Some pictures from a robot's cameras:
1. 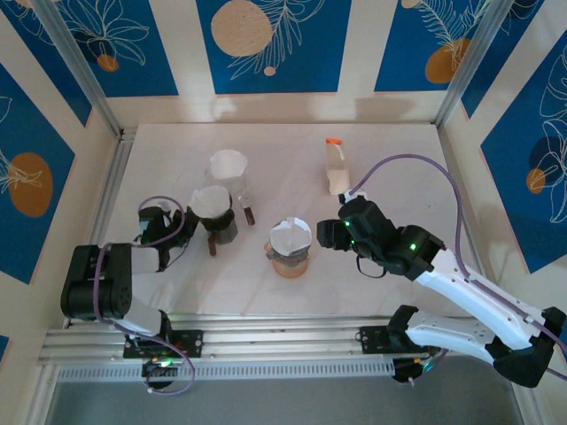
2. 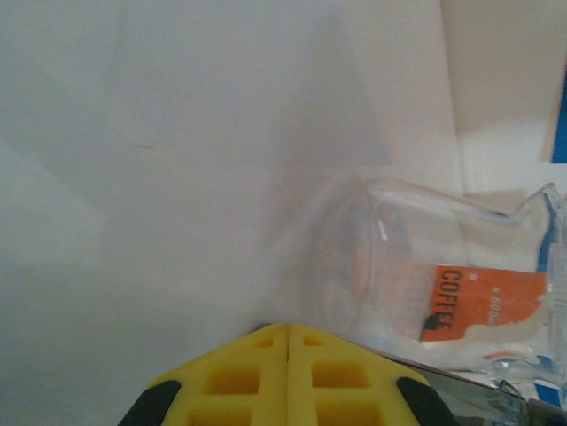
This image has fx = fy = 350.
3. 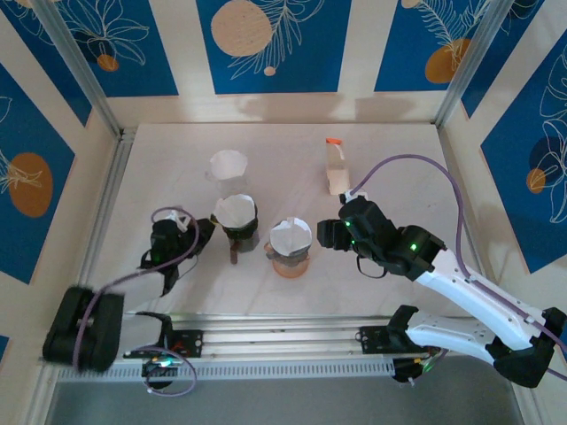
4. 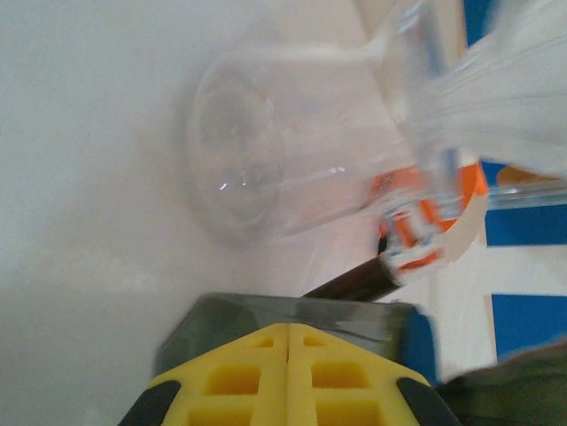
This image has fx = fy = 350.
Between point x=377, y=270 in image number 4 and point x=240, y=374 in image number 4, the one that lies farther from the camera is point x=377, y=270 in image number 4.
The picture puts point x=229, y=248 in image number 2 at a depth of 5.2 inches.
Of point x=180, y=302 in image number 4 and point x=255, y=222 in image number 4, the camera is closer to point x=180, y=302 in image number 4.
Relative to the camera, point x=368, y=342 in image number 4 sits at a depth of 4.6 inches.
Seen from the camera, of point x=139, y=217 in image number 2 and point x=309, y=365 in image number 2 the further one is point x=139, y=217 in image number 2.
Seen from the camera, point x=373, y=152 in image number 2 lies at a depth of 10.0 inches.
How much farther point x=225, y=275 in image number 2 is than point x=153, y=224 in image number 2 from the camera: 1.1 inches.
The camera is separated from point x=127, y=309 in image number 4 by 5.5 inches.
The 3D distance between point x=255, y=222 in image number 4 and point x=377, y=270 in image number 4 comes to 3.3 inches.
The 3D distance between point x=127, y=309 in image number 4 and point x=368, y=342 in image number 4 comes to 3.7 inches.
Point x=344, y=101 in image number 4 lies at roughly 15.7 inches from the camera.
